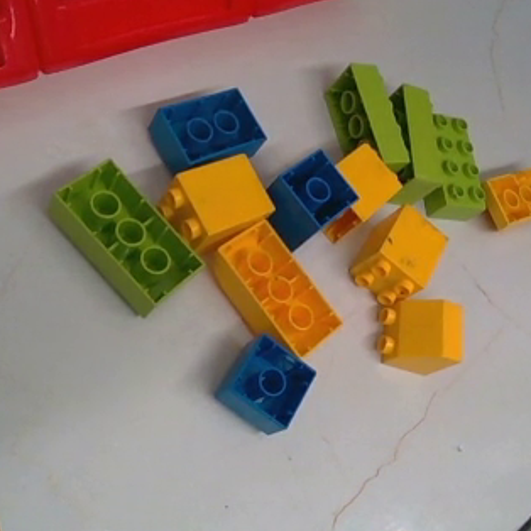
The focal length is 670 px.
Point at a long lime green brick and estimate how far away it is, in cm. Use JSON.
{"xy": [104, 215], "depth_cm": 29.4}
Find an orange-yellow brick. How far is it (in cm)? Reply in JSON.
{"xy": [266, 283], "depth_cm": 31.3}
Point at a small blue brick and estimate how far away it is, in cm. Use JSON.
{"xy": [266, 386], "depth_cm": 30.3}
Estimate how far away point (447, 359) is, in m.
0.34
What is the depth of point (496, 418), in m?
0.38
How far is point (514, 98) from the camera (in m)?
0.50
